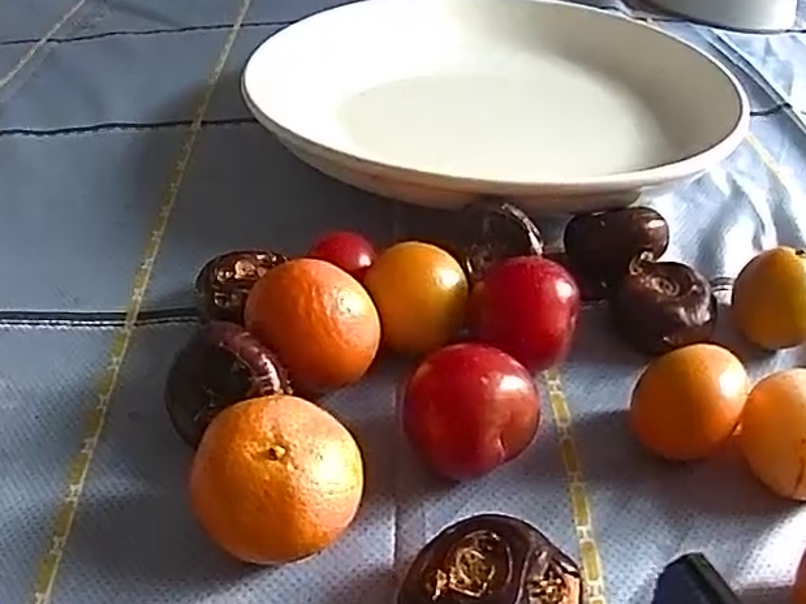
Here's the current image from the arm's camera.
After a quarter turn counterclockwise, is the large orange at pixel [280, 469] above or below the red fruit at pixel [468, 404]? below
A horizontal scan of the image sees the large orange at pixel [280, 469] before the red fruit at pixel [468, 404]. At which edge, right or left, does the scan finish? right
